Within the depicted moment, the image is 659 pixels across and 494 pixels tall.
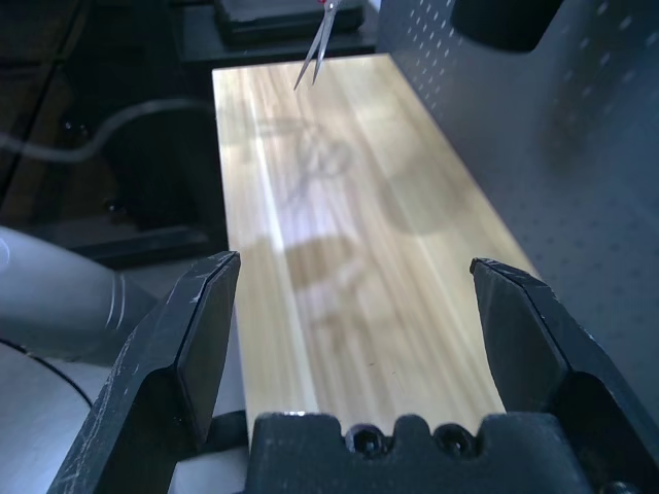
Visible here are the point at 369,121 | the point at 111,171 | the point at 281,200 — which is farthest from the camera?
the point at 111,171

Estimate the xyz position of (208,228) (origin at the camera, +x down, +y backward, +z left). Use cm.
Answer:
(-4.4, -104.8, 29.4)

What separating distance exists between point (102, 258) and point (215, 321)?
1.077 metres

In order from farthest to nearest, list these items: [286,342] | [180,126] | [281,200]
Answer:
[180,126] → [281,200] → [286,342]

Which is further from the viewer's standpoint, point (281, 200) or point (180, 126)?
point (180, 126)

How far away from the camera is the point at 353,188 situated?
46.8 cm

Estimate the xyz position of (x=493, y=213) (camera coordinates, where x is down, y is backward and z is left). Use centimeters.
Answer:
(-3.6, -45.1, -18.9)

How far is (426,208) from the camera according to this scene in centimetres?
45.4

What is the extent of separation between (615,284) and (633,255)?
0.030 meters

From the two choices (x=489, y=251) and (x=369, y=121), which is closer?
(x=489, y=251)

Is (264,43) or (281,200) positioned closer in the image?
(281,200)

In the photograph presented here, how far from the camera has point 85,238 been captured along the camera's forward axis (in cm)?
117.1

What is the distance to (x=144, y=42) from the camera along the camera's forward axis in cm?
68.9

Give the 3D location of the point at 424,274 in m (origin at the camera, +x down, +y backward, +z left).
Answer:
(0.027, -0.396, -0.098)

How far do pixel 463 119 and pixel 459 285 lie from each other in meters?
0.214

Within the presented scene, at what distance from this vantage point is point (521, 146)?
0.392 m

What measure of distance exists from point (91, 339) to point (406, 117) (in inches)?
18.40

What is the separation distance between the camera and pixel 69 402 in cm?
93.8

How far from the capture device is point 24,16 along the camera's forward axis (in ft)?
6.609

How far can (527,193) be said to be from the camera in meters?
0.394

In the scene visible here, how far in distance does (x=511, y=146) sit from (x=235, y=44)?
0.721 meters

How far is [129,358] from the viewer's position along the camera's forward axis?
0.263 feet

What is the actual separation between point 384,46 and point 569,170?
0.469 metres
